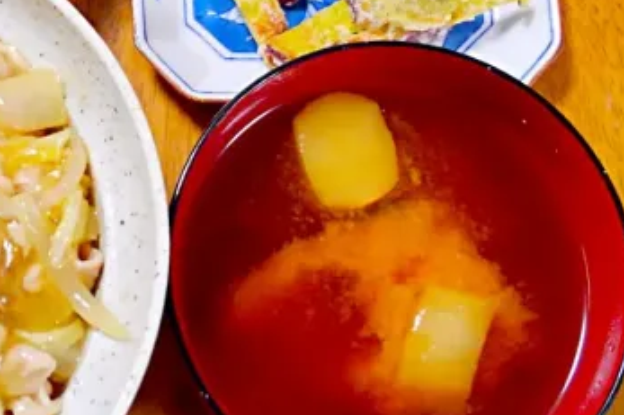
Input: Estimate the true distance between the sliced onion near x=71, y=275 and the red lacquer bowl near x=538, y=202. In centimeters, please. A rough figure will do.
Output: 12cm.
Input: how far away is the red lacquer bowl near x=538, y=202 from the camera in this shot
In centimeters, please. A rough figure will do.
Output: 38cm.
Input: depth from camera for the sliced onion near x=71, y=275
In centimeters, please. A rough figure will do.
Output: 36cm.
